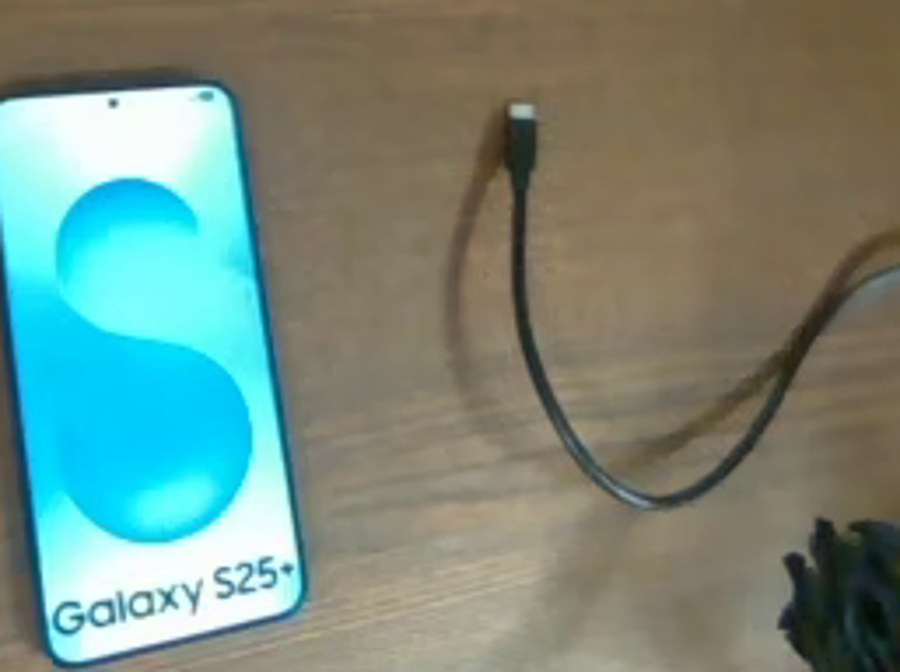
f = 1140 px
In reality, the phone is 0.074 m wide.
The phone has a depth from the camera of 0.320 m.
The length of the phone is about 0.157 m.
